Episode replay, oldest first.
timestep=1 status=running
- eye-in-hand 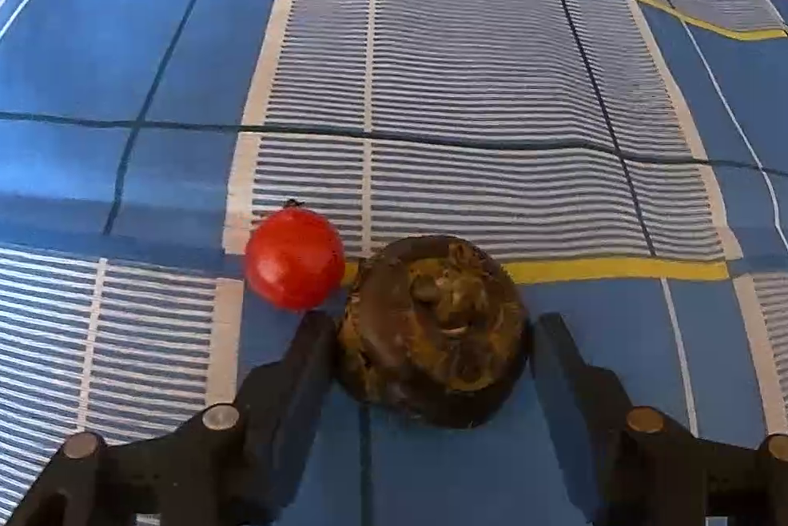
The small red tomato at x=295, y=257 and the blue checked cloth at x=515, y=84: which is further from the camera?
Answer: It's the blue checked cloth.
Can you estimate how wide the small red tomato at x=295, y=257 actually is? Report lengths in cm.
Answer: Best guess: 2.6 cm.
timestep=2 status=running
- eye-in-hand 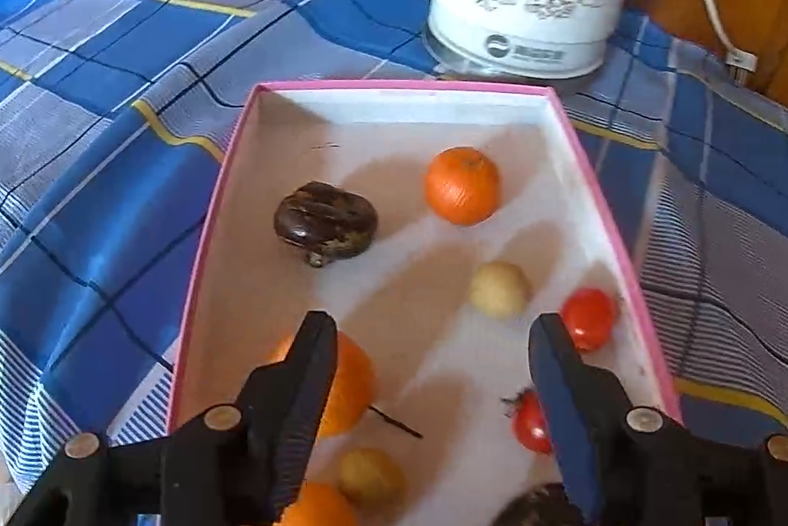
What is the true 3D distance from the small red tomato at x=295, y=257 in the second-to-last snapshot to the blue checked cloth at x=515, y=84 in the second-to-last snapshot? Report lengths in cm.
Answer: Close to 11.3 cm.
